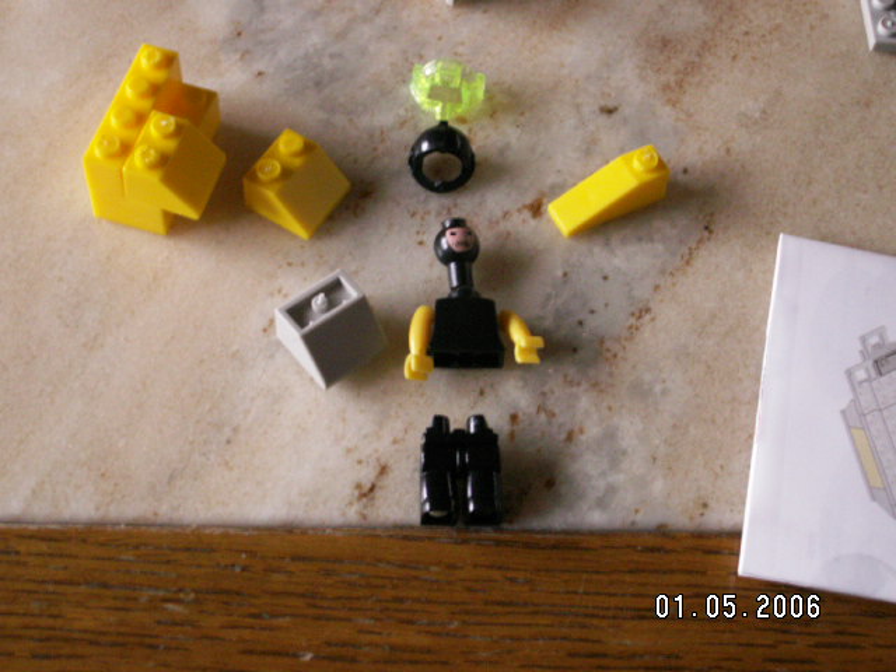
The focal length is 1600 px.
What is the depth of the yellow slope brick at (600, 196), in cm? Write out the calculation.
Edges: (552, 222), (666, 164)
True size ~ 2.7 cm
Size in the image = sqrt((666 - 552)**2 + (222 - 164)**2) = 128 px
Depth = focal length * true size / size in the image = 1600 * 2.7 / 128 = 33.8 cm
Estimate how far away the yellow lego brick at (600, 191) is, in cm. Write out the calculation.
Edges: (552, 222), (666, 164)
True size ~ 2.7 cm
Size in the image = sqrt((666 - 552)**2 + (222 - 164)**2) = 128 px
Depth = focal length * true size / size in the image = 1600 * 2.7 / 128 = 33.8 cm
